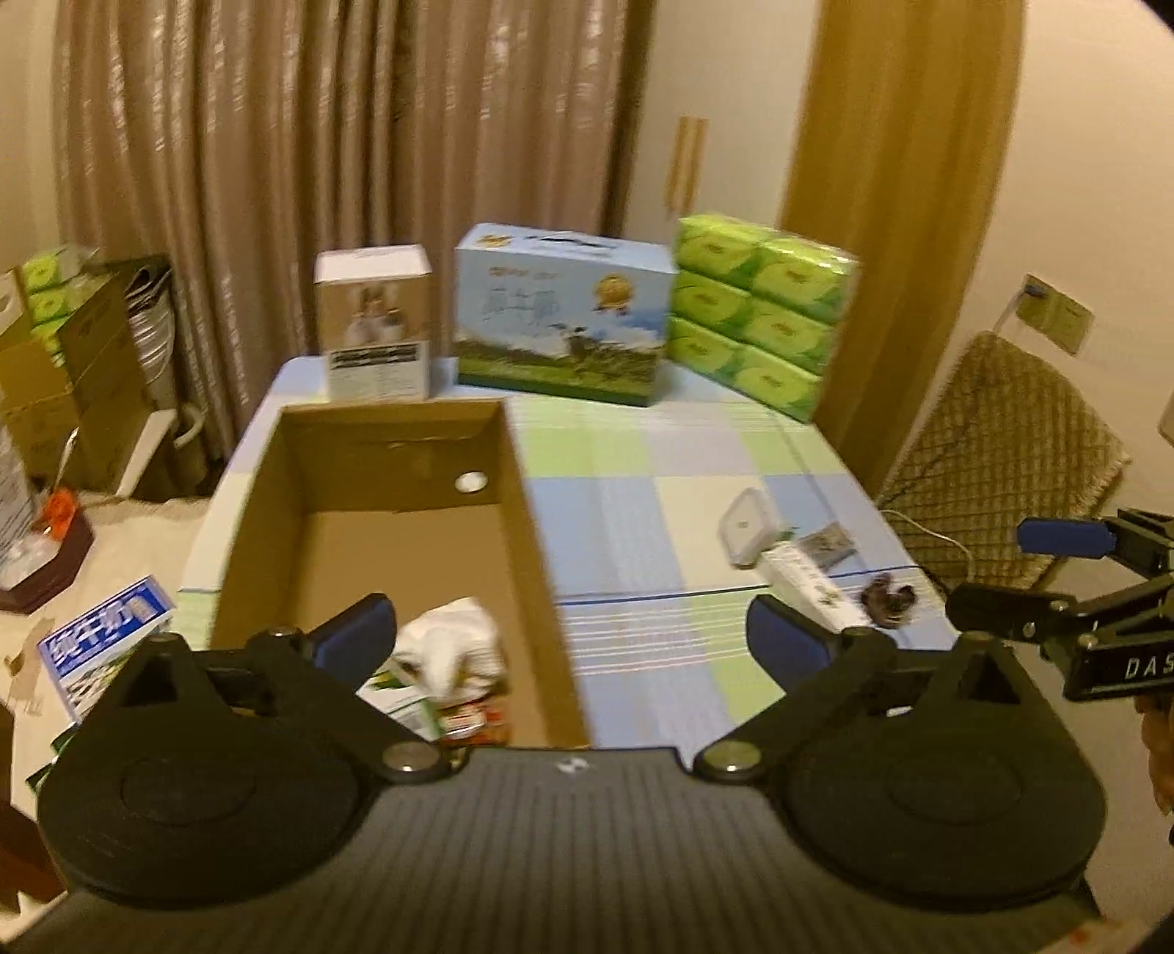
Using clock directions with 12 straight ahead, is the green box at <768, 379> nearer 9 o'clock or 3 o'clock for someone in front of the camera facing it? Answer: 9 o'clock
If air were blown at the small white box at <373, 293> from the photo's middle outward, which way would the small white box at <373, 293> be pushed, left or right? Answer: left
